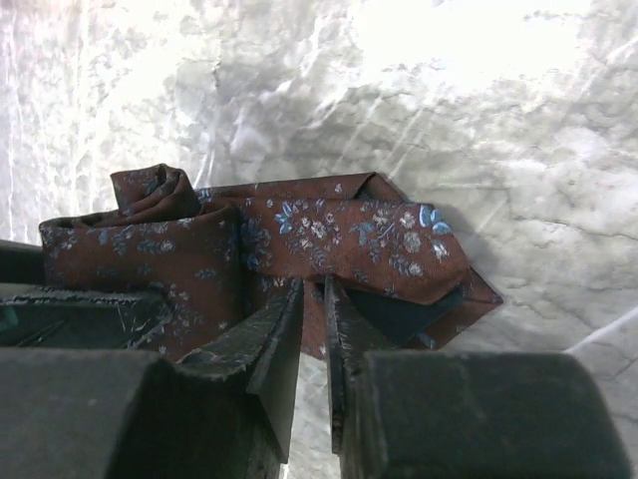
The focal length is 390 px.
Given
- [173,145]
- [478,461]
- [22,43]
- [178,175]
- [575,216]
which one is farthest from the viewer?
[22,43]

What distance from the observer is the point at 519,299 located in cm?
11.6

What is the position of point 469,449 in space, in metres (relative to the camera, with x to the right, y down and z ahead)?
(0.010, 0.016, 0.029)

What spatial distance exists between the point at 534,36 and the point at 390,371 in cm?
10.0

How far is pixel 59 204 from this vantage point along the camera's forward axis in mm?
336

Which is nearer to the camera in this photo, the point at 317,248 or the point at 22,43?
the point at 317,248

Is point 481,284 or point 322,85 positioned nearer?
point 481,284

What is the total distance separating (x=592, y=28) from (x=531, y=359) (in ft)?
0.31

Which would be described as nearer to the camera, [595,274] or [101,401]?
[101,401]

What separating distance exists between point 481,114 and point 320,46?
0.06m

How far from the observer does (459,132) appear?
11.5 centimetres

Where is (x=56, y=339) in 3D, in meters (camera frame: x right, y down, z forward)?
(-0.091, 0.035, 0.131)

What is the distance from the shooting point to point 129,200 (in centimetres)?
16.2

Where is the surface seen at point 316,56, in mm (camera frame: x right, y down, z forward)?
(-4, -65, 139)

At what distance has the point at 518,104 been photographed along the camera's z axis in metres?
0.10

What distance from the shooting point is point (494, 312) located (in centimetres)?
12.2

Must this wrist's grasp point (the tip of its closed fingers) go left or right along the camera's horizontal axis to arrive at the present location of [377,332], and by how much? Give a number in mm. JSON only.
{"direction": "right", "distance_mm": 17}

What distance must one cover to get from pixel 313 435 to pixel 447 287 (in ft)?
0.40

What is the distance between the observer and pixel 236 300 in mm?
168

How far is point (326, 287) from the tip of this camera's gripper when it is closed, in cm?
0.8

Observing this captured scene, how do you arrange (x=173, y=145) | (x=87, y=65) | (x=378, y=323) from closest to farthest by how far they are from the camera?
(x=378, y=323) → (x=173, y=145) → (x=87, y=65)

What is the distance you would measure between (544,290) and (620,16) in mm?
69

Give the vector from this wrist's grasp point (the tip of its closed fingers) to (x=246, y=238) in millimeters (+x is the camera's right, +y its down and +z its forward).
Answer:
(-28, -18, 17)

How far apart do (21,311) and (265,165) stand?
100 mm

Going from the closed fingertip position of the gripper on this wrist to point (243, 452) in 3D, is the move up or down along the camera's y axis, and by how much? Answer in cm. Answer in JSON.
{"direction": "down", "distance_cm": 2.0}

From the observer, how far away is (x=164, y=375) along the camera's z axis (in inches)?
1.58

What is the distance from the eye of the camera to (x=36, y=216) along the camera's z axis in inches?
15.16
